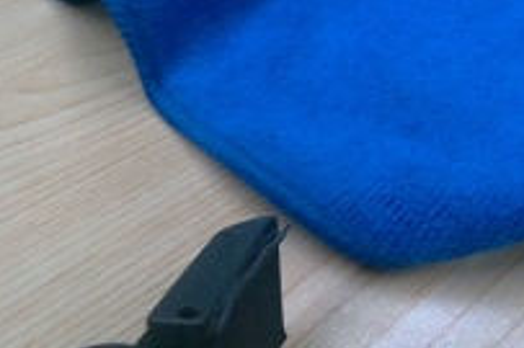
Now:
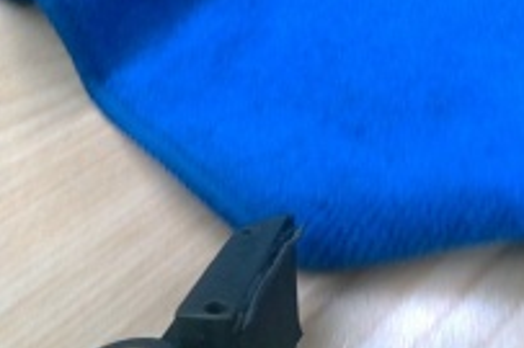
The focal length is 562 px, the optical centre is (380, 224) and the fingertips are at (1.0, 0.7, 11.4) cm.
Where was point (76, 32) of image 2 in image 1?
[139, 35]
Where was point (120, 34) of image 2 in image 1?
[180, 40]
